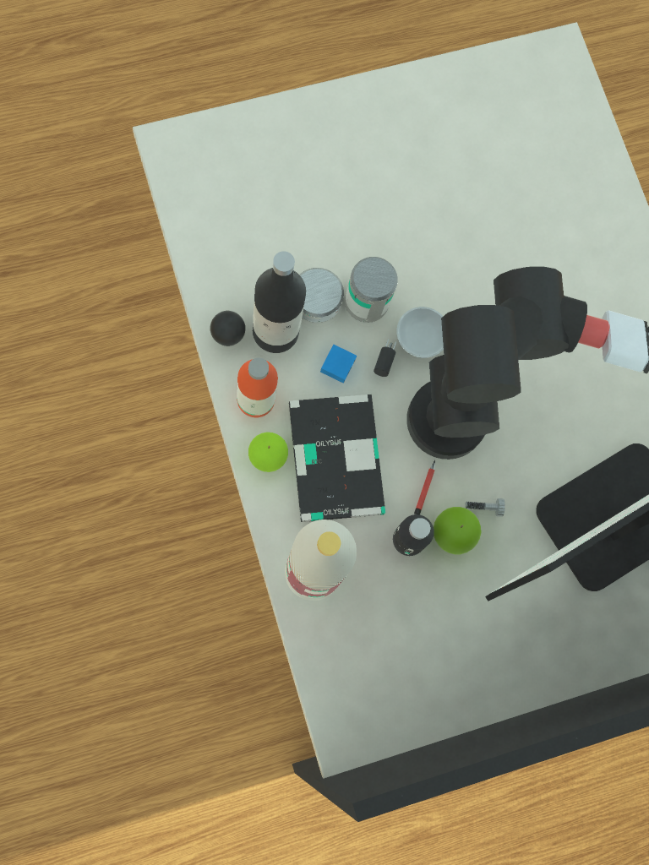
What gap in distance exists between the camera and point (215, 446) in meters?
2.64

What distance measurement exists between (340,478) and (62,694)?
0.97m

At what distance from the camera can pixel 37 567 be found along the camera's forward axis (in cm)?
254.8

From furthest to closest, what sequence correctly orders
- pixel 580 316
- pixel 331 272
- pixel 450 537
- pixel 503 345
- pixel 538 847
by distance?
pixel 538 847 → pixel 331 272 → pixel 450 537 → pixel 580 316 → pixel 503 345

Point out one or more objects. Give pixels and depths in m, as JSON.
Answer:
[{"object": "book", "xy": [336, 458], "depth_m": 1.876}, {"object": "can", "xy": [370, 289], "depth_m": 1.846}]

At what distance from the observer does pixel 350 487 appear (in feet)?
6.12

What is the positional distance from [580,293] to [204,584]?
1.06 meters

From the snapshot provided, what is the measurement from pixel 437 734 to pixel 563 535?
37.0 cm

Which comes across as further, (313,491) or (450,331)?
(313,491)

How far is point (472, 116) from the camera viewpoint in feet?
6.74

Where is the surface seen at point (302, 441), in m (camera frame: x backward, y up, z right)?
(-1.878, -0.014, -0.034)

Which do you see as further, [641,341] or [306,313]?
[306,313]

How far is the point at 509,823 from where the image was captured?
249.8 centimetres

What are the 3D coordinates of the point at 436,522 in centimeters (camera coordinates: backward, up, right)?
(-183.3, -13.9, 17.3)

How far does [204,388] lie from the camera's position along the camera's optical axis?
267.0 cm

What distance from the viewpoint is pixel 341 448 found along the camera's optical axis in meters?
1.88

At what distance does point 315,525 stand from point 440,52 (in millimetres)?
1713

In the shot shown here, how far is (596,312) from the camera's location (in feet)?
6.51
